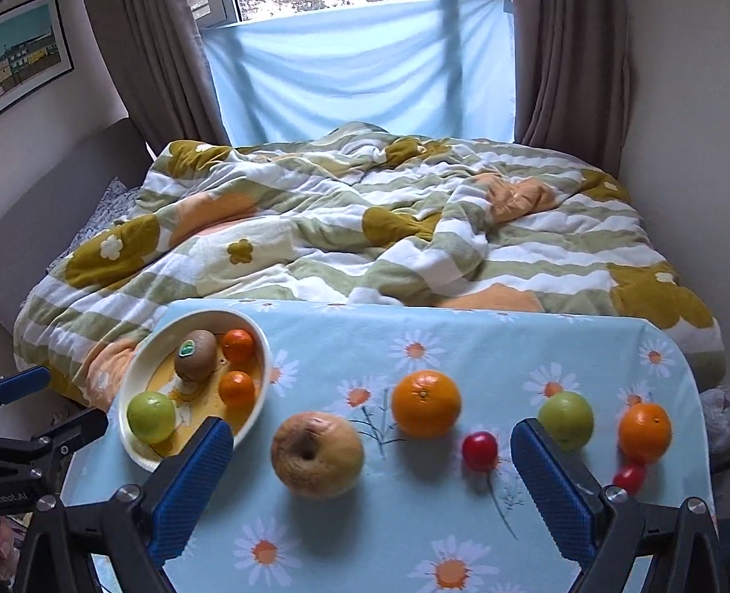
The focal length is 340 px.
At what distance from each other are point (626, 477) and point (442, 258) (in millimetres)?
458

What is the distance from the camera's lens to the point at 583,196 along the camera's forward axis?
0.785m

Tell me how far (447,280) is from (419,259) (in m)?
0.066

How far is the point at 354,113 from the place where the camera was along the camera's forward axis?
132.2 centimetres

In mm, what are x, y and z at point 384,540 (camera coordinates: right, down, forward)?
(15, 188, 212)

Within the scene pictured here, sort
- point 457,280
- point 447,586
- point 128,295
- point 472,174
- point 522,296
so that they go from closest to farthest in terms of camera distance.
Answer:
point 447,586 < point 522,296 < point 457,280 < point 128,295 < point 472,174

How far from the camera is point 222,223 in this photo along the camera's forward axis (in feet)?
2.791

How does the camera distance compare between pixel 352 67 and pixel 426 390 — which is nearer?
pixel 426 390

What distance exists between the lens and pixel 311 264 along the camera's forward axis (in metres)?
0.707

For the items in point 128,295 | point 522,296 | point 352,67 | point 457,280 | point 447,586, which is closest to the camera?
point 447,586

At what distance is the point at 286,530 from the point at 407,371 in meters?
0.185

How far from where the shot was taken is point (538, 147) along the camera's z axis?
113.3 centimetres

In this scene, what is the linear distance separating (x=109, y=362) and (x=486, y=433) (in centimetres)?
80.8

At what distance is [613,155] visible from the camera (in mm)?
965

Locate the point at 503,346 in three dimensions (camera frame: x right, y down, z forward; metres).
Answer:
(0.142, 0.049, 0.321)

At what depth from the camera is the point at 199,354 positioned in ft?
1.043

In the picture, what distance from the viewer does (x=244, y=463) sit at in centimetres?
27.1

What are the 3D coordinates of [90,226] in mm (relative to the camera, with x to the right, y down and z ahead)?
(-1043, -298, 956)

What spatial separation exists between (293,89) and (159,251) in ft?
3.114

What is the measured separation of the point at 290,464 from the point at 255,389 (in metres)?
0.105

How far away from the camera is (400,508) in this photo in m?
0.229

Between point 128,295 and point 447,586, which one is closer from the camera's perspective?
point 447,586

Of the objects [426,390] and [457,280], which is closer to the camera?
[426,390]
